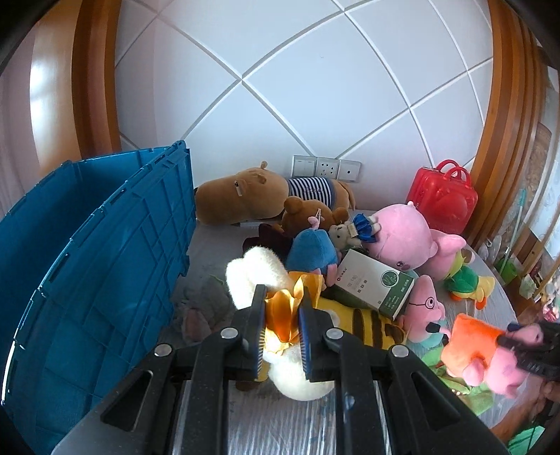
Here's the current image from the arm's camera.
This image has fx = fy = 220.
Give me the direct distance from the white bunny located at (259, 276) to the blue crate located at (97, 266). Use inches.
6.8 inches
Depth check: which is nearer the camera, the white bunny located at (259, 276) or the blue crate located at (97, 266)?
The white bunny
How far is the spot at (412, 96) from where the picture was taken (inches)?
23.1 inches
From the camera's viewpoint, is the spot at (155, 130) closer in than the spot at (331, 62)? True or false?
False
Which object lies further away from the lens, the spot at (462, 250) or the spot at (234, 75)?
The spot at (234, 75)
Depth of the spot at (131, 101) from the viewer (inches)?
20.5 inches
